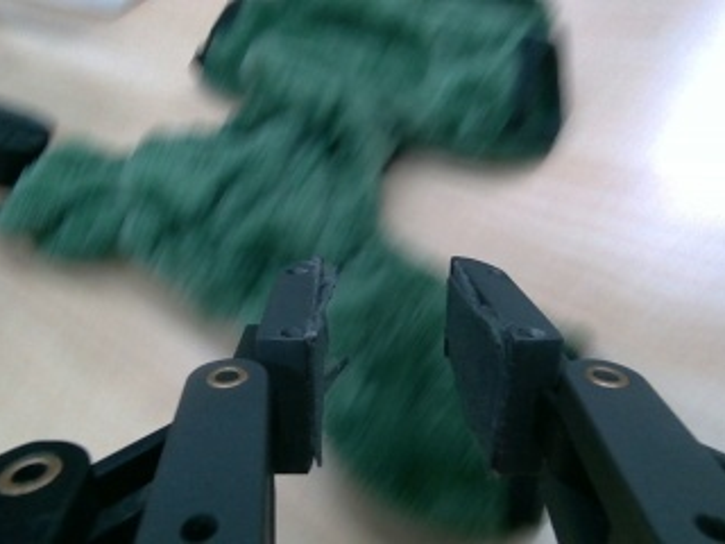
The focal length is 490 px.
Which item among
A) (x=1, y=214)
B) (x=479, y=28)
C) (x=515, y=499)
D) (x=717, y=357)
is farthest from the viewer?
(x=479, y=28)

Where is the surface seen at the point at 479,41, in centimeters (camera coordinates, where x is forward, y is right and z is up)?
(21.4, 5.0, 10.0)

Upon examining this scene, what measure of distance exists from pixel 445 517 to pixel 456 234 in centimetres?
9.5

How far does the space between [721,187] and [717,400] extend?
77 millimetres

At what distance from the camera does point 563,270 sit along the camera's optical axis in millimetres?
155

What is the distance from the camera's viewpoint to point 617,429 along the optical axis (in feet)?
0.197

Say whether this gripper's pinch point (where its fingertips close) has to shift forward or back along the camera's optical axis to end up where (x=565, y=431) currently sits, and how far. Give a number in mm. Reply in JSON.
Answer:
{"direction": "back", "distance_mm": 43}

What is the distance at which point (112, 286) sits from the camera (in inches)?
7.19

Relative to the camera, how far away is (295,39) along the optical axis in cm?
23.3

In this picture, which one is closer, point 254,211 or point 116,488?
point 116,488

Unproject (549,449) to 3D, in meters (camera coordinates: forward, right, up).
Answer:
(0.074, 0.028, -0.027)

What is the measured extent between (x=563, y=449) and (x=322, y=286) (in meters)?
0.048

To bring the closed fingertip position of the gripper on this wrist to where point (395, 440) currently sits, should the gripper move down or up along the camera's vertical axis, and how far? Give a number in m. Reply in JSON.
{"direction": "down", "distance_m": 0.033}

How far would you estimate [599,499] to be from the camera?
0.063 meters

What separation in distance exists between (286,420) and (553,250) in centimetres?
11.6

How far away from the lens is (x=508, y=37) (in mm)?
213

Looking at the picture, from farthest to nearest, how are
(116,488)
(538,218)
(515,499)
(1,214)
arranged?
(1,214) → (538,218) → (515,499) → (116,488)

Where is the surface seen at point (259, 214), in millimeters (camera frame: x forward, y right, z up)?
(178, -38, 21)

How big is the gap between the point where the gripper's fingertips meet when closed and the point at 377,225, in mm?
66

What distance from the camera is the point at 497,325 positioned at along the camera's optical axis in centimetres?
7.8

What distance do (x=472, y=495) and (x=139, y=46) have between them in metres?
0.297

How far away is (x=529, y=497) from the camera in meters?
0.099

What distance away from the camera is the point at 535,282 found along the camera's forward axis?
0.155 metres

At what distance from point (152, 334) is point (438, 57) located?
0.530 ft

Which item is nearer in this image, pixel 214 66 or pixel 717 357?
pixel 717 357

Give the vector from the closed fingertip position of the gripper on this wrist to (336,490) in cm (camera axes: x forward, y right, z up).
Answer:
(0.1, -1.2, -4.4)

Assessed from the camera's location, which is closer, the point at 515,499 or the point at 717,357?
the point at 515,499
